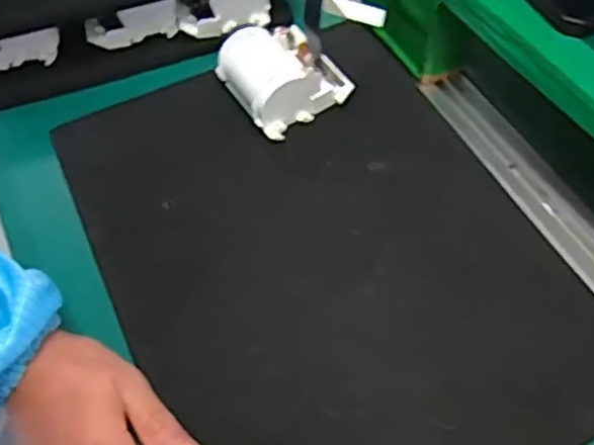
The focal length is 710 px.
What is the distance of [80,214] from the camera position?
0.466m

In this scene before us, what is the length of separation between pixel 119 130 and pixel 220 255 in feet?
0.416

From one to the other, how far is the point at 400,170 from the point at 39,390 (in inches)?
10.01

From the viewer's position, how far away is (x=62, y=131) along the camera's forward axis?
514 mm

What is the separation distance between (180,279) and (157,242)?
0.031 meters

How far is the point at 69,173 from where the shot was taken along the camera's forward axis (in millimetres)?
489

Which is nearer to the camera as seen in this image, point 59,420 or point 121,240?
point 59,420

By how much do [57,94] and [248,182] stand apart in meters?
0.187

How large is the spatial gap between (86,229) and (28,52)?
0.169 meters

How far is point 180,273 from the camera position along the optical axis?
44.4 cm

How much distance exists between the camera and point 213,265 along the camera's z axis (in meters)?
0.447

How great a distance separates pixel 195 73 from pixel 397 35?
15.3 centimetres

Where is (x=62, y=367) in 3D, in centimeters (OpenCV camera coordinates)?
(-11.9, 7.4, 36.2)

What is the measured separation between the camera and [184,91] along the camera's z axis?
20.37 inches

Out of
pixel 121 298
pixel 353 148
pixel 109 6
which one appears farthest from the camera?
pixel 109 6

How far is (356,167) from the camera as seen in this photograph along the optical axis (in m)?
0.473

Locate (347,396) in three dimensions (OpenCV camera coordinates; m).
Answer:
(0.027, 0.093, 0.378)

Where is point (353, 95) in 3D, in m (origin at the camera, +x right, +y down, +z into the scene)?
(0.040, -0.090, 0.500)

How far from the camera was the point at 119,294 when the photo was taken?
426mm

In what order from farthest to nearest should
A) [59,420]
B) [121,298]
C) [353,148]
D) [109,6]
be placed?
[109,6]
[353,148]
[121,298]
[59,420]

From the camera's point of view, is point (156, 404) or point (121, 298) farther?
point (121, 298)

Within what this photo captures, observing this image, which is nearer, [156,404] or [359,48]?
[156,404]

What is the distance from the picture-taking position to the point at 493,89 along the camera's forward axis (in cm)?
52.1
